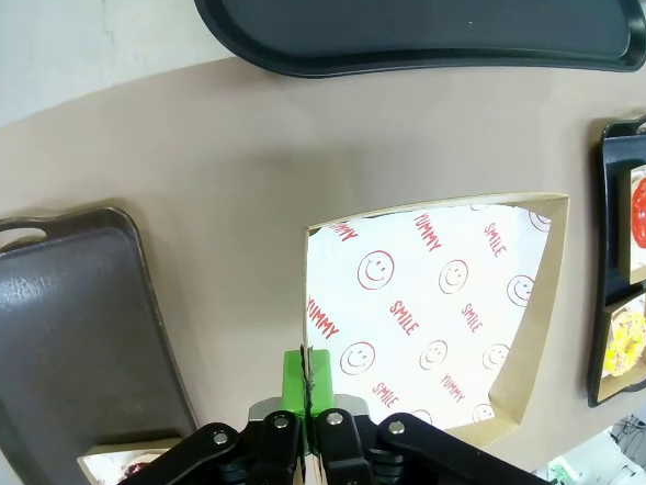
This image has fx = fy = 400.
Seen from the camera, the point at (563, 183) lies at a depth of 394 millimeters.
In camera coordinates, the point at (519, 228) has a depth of 171 millimeters.
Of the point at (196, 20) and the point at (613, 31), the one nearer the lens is the point at (196, 20).
